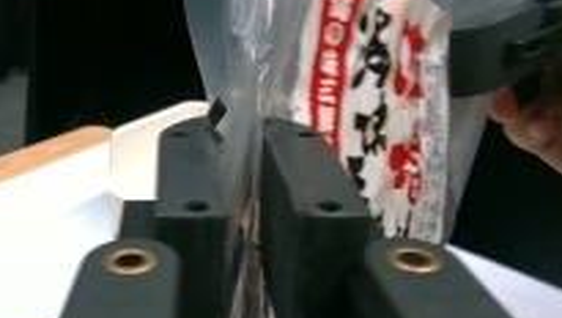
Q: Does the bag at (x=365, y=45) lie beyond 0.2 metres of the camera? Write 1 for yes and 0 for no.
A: 0
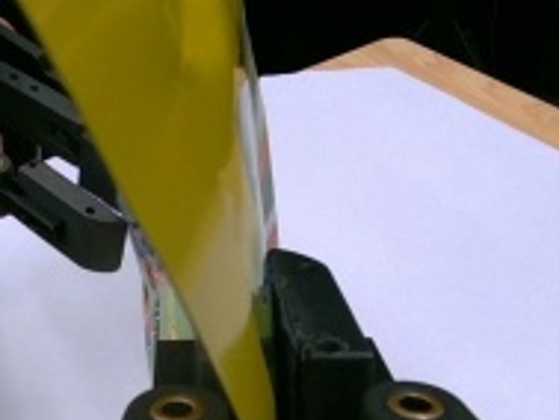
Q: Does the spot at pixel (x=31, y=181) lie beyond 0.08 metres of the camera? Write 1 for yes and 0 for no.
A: 1
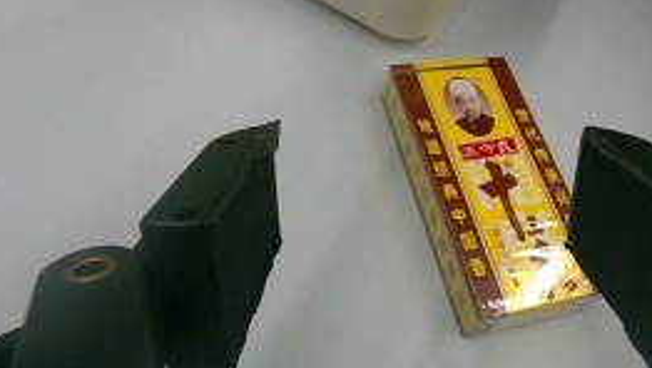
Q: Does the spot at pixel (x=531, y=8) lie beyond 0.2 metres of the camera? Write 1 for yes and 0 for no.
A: 1
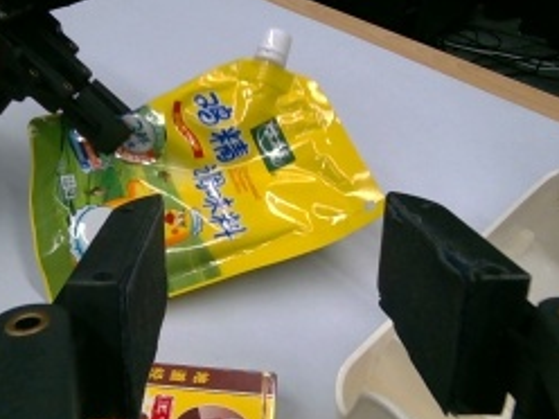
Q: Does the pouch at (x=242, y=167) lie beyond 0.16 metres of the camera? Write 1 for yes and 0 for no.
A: 1
